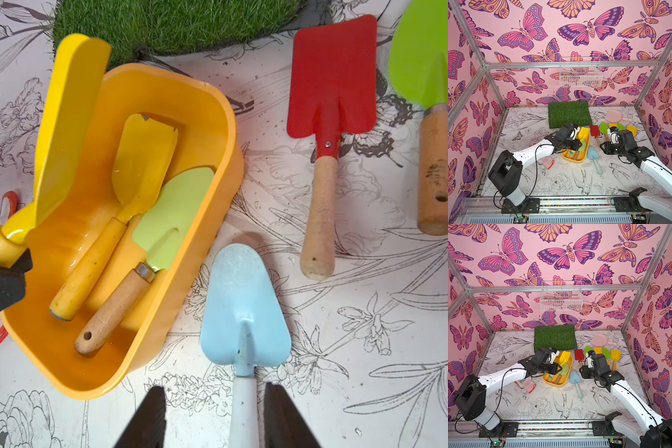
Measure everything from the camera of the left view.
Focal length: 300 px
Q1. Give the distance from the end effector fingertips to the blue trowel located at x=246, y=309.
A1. 0.144 metres

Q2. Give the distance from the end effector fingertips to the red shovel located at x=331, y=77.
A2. 0.246 metres

